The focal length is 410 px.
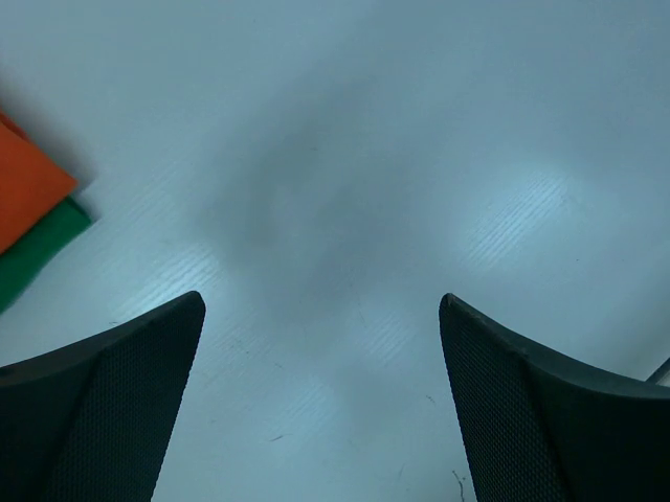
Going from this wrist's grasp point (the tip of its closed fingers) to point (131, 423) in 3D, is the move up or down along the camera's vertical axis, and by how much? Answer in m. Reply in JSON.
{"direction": "down", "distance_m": 0.024}

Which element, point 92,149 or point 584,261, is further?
point 584,261

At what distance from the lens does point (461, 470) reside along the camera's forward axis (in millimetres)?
409

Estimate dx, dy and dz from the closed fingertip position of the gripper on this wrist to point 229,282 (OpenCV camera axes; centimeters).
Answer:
(-8.2, 0.7, 19.4)

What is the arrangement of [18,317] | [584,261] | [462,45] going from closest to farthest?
[18,317] < [462,45] < [584,261]

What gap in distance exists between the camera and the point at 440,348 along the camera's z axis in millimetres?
387

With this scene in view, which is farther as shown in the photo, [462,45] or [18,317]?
[462,45]

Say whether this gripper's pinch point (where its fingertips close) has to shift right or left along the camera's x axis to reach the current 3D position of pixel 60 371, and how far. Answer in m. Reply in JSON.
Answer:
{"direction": "left", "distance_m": 0.047}

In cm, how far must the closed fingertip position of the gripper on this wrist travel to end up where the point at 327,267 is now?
20.8

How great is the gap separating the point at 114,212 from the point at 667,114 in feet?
1.712

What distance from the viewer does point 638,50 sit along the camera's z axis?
1.281 ft

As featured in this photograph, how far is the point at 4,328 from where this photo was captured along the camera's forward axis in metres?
0.314

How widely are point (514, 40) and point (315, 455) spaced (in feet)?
1.370

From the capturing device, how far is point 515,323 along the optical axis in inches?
15.75

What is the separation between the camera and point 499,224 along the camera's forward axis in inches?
15.11

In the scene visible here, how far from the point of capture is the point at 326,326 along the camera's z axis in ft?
1.193

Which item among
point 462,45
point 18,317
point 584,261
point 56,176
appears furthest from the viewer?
point 584,261

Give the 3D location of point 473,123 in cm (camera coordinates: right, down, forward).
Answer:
(12.4, -11.7, 36.7)

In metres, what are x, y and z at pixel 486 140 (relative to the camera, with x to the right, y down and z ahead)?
(0.137, -0.104, 0.371)

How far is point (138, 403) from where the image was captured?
0.332 feet

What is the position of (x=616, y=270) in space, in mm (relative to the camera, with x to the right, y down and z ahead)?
(287, 16, 416)

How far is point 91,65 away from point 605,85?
0.449 metres

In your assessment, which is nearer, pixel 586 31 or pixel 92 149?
pixel 92 149

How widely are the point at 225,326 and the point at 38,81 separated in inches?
9.15

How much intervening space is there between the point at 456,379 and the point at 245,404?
0.276 m

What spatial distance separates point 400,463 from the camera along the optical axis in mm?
395

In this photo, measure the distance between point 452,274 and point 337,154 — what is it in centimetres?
15.2
